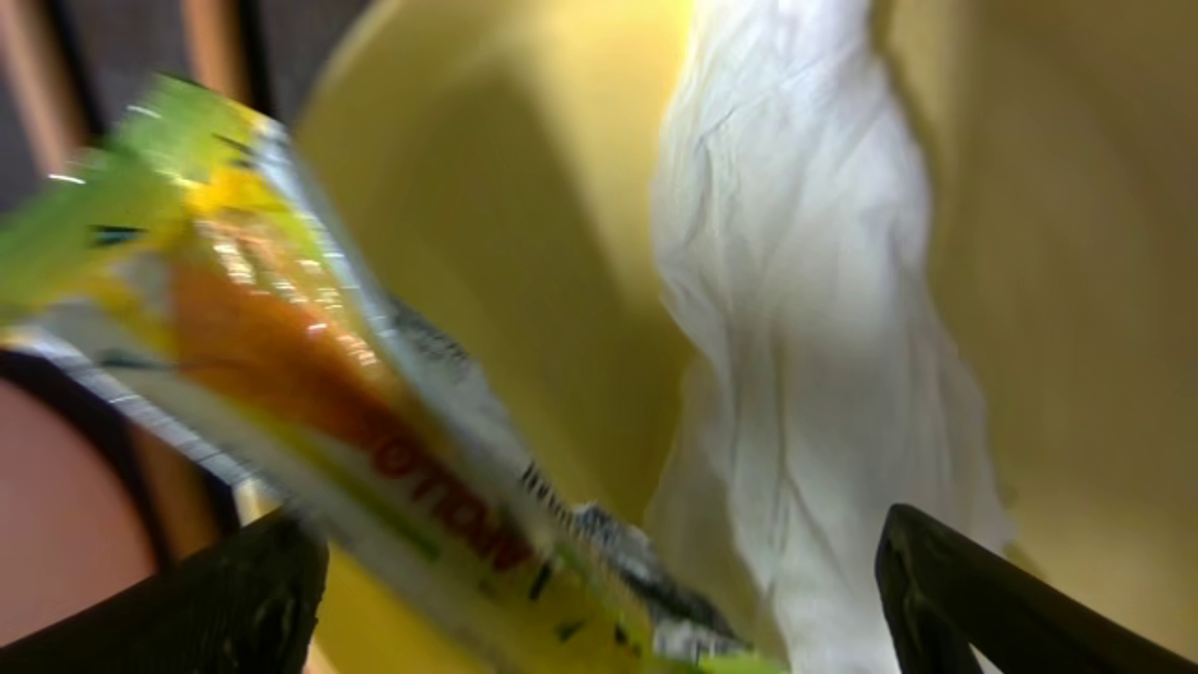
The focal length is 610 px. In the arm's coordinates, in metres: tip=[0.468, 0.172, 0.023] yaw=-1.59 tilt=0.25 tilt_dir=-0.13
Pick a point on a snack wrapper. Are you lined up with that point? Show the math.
Snack wrapper: pixel (189, 289)
Where the gripper would land: (592, 557)
Gap right in the image ≈ -0.050 m
Gap up in the image ≈ 0.043 m
Image right, in the arm's axes = (cos(yaw), sin(yaw)) = (cos(-1.59), sin(-1.59)) = (-0.019, -1.000)
Image up, in the arm's axes = (-sin(yaw), cos(yaw)) = (1.000, -0.019)
Move = gap right * image right + gap up * image up = -0.050 * (-0.019, -1.000) + 0.043 * (1.000, -0.019) = (0.044, 0.049) m
Target = tip + move = (0.468, 0.172) + (0.044, 0.049) = (0.512, 0.221) m
Length of the move = sqrt(0.044^2 + 0.049^2) = 0.066 m
Lined up (within 0.02 m)? 0.066 >= 0.02, so no
